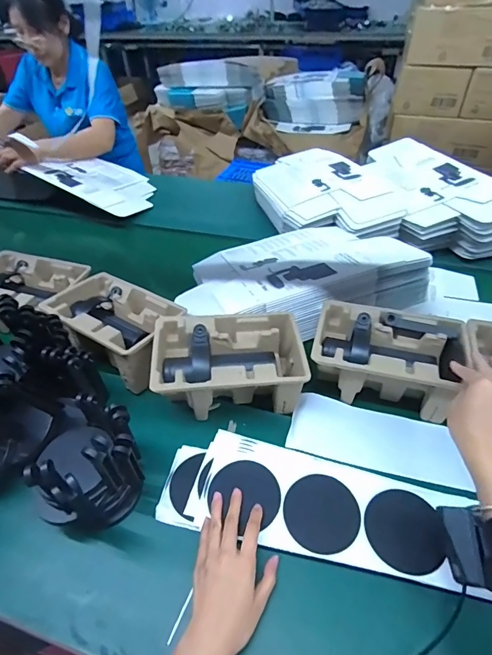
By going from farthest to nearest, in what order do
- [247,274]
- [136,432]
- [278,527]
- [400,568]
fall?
[247,274] → [136,432] → [278,527] → [400,568]

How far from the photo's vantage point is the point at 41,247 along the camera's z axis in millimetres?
1408

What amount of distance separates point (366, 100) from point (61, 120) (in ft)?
4.437

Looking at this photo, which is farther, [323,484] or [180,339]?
[180,339]

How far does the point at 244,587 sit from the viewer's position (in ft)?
1.321

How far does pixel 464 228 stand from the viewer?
2.919 feet

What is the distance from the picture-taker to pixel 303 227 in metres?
0.929

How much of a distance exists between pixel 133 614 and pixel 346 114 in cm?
211.6

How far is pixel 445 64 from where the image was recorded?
57.77 inches

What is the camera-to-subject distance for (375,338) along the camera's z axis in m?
0.616

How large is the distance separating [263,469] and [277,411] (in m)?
0.101

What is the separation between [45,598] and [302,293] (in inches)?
21.97

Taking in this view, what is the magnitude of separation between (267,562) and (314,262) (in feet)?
1.708

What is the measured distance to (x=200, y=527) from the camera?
482mm

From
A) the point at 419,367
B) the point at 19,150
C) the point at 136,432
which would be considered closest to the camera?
the point at 419,367

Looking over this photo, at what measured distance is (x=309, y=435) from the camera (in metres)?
0.574

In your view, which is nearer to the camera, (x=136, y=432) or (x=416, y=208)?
(x=136, y=432)

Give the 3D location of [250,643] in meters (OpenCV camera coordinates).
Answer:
(0.005, 0.347, 0.417)

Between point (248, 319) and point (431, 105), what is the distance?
4.990 ft

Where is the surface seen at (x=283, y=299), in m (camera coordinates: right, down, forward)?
(0.066, -0.050, 0.671)

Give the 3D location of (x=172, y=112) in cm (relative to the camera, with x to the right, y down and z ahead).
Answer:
(-38.0, -110.9, 196.1)

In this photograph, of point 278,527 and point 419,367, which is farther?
point 419,367

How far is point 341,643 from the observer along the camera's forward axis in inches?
16.05
